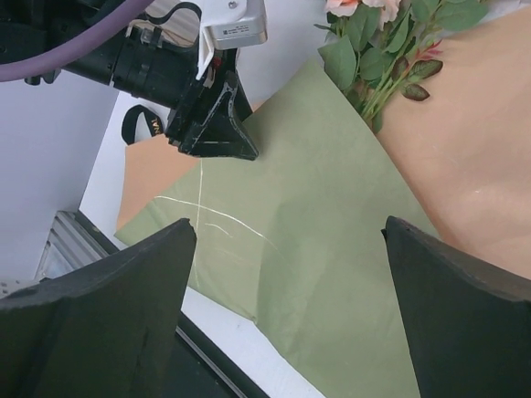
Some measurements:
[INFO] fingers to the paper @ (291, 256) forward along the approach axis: 4.7in
